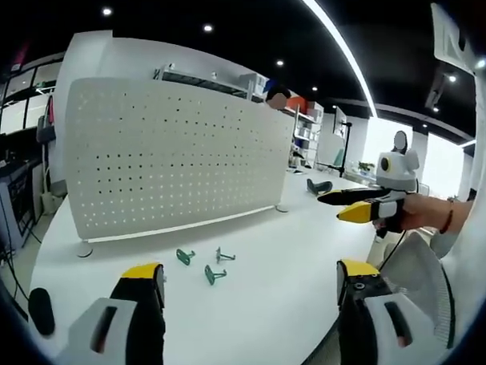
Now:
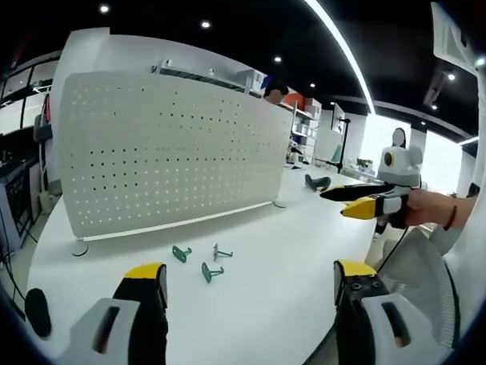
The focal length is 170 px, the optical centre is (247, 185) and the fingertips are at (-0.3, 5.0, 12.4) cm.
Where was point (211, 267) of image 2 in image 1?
[214, 270]
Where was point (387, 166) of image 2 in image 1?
[384, 171]
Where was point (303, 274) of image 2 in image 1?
[304, 278]
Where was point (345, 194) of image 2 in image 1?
[342, 198]
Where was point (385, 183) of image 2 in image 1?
[381, 187]
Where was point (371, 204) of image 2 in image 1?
[366, 208]
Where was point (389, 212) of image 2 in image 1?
[385, 216]
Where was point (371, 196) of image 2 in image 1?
[367, 200]
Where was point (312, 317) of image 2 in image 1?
[313, 320]
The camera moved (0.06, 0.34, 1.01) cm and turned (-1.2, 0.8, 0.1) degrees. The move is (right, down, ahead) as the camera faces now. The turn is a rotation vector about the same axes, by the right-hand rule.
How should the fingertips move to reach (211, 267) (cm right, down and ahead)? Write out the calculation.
Match in image 1: (214, 270)
Lens distortion: too large to triangulate
Depth by eye ~ 30.5 cm
Right of the camera ~ -7.2 cm
Down from the camera ~ 16.5 cm
From the fingertips = (right, down, depth) - fingertips = (-7.2, 16.5, 30.5) - (-0.3, 5.0, 12.4) = (-6.9, 11.5, 18.1) cm
Between the fingers? no
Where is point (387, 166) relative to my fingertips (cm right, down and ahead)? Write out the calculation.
Match in image 1: (384, 171)
Lens distortion: too large to triangulate
Depth by eye ~ 20.2 cm
Right of the camera ~ 22.6 cm
Down from the camera ~ -3.0 cm
From the fingertips = (right, down, depth) - fingertips = (22.6, -3.0, 20.2) - (-0.3, 5.0, 12.4) = (22.9, -8.0, 7.8) cm
Between the fingers? no
